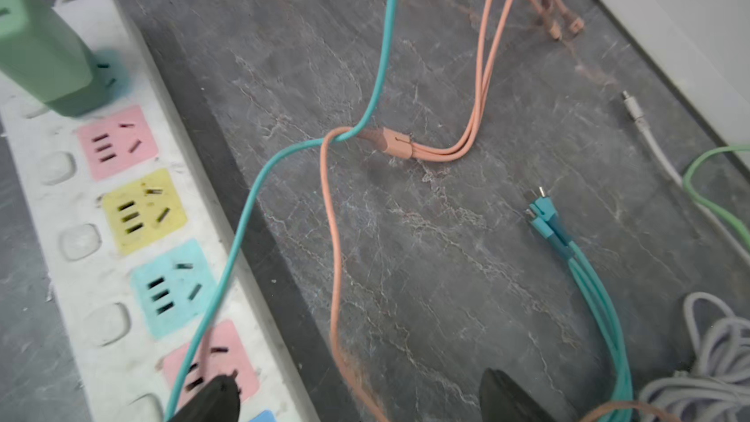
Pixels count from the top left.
[request] With y measured upward from the image's bottom edge, which of the pastel power strip located at (135, 233) or the green plug located at (16, 32) comes first when sorting by y ascending?
[reply] the pastel power strip
[request] To guide a person at the camera from the pastel power strip located at (135, 233) to the green plug located at (16, 32), do I say go right or left?
[reply] left
[request] In image terms, which way, right or left, should the gripper shift to go from the green plug located at (16, 32) over to the pastel power strip located at (135, 233)?
[reply] right
